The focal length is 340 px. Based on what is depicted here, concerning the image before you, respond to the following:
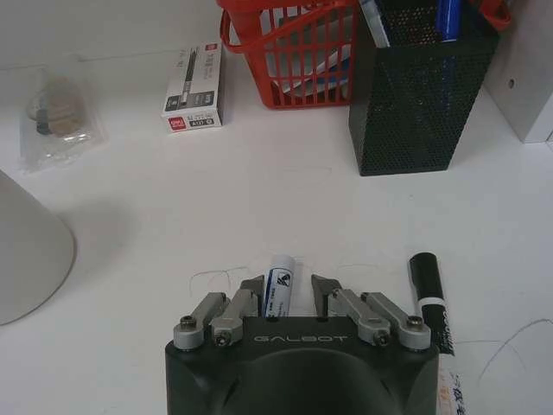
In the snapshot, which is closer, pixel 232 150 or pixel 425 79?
pixel 425 79

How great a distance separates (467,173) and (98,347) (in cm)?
30.2

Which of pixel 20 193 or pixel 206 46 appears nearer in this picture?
pixel 20 193

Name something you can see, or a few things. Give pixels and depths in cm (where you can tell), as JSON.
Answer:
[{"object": "pen box", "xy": [194, 82], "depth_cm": 36.2}, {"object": "blue pen", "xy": [278, 282], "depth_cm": 21.6}, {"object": "black mesh pen holder", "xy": [415, 96]}, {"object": "plastic bag", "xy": [56, 117], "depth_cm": 36.5}, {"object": "red basket", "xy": [285, 44], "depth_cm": 28.4}]

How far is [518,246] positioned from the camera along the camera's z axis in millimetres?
229

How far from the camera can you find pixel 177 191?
0.976ft

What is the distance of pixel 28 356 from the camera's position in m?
0.221

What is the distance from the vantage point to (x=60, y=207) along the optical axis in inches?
11.91

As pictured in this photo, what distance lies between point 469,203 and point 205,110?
0.811ft

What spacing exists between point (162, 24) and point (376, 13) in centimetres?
31.9

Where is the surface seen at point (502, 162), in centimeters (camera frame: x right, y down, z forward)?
(18.8, -3.9, 27.5)

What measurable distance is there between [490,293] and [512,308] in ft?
0.045

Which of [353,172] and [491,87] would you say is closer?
[353,172]

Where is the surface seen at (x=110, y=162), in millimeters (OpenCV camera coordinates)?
(-162, -48, 333)

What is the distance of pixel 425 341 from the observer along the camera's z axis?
0.118 m

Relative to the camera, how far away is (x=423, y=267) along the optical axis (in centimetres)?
21.3

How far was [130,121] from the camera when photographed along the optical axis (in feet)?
1.222

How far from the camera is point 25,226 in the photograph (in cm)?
22.0
